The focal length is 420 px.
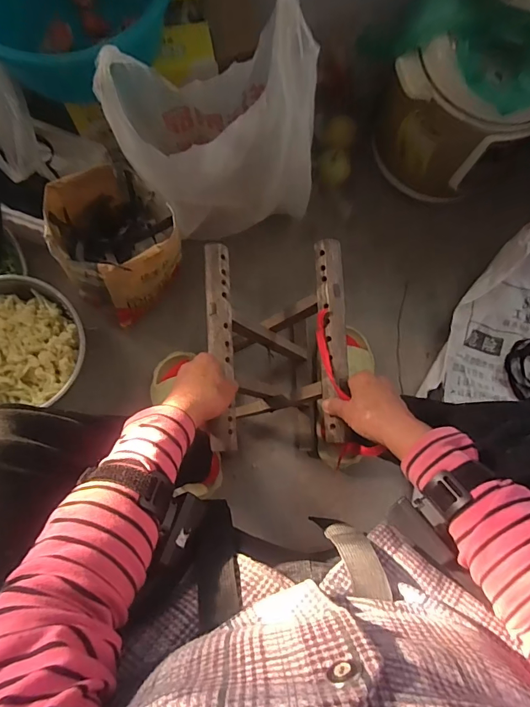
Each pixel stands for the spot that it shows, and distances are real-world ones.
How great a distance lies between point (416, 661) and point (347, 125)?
936 mm

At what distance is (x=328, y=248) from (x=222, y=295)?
15.9 cm

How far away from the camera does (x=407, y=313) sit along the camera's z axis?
86.9cm

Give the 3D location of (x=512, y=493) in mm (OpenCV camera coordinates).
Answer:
(214, 122, 357)

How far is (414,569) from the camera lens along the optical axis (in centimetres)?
36.9

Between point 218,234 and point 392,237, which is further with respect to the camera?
point 392,237

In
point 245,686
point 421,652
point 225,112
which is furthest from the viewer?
point 225,112

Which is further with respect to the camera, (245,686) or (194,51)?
(194,51)

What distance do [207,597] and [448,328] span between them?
0.71 meters

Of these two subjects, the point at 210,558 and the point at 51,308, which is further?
the point at 51,308

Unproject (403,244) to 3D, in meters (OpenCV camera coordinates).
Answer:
(0.292, -0.224, 0.917)

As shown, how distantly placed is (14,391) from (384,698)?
29.04 inches

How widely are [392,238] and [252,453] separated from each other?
0.54 m

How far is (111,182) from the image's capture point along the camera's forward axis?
70.5cm

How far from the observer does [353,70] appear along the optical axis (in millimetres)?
897

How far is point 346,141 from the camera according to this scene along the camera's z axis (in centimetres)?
90.8

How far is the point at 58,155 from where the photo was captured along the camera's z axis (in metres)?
0.84

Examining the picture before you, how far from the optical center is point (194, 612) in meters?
0.31

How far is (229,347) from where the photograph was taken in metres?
0.54

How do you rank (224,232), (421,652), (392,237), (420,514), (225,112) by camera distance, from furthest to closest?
1. (392,237)
2. (224,232)
3. (225,112)
4. (420,514)
5. (421,652)

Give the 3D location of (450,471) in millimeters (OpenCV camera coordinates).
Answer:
(171, 110, 382)

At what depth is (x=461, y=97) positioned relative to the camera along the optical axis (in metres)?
0.70

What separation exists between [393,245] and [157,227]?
0.50 metres
